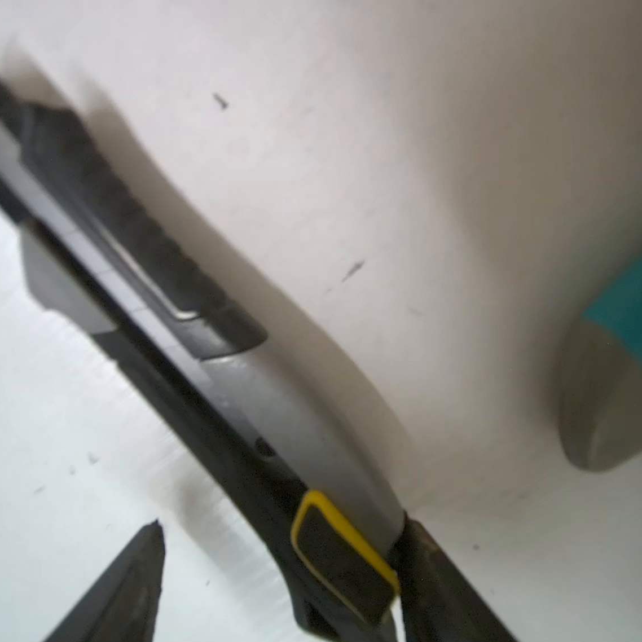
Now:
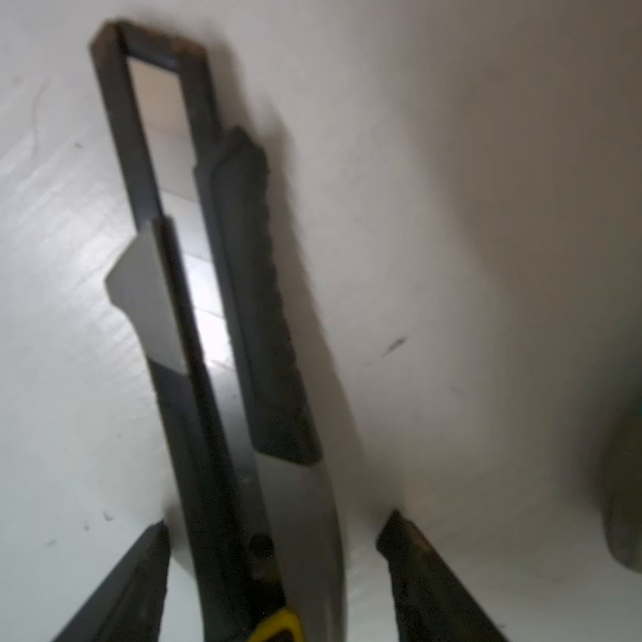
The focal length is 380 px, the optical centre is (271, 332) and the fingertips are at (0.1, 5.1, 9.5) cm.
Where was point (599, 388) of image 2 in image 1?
[544, 304]
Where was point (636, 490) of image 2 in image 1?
[582, 393]
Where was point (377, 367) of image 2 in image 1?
[338, 293]
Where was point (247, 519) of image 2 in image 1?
[239, 432]
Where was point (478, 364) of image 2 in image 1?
[431, 284]
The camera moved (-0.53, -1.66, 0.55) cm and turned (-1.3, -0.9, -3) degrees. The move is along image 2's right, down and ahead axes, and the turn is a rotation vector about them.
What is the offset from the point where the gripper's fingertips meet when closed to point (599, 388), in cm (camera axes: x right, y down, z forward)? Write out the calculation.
Same point in image 1: (544, 304)
Lens distortion: small
Corrected for the turn = (544, 304) rotated by (1.3, 0.9, 3) degrees = (555, 310)
Shift in y = 310 - 388 = -78 px
Pixels from centre = 310 - 332 = -22 px
Depth = (focal length * move down - pixels from centre * move ahead) / shift = (380 * (-1.66) - (-22) * 0.55) / (-78) = (-630.8 - (-12.1)) / (-78) = -618.7 / (-78) = 7.9 cm
Right of the camera = (x - centre x) * depth / focal length = (599 - 271) * 7.9 / 380 = 6.8 cm
Down from the camera = (y - centre y) * depth / focal length = (388 - 332) * 7.9 / 380 = 1.2 cm
From the fingertips = (right, down, depth) - fingertips = (6.8, 1.2, 7.9) - (0.1, 5.1, 9.5) = (6.7, -3.9, -1.6) cm
Between the fingers? no
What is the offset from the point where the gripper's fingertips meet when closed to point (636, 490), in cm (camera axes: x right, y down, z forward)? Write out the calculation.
Same point in image 1: (582, 393)
Lens distortion: small
Corrected for the turn = (582, 393) rotated by (1.3, 0.9, 3) degrees = (587, 401)
Shift in y = 401 - 490 = -89 px
Pixels from centre = 401 - 332 = 69 px
Depth = (focal length * move down - pixels from centre * move ahead) / shift = (380 * (-1.66) - 69 * 0.55) / (-89) = (-630.8 - 37.95) / (-89) = -668.75 / (-89) = 7.5 cm
Right of the camera: about 7.2 cm
Down from the camera: about 2.9 cm
From the fingertips = (right, down, depth) - fingertips = (7.2, 2.9, 7.5) - (0.1, 5.1, 9.5) = (7.1, -2.2, -2.0) cm
Between the fingers? no
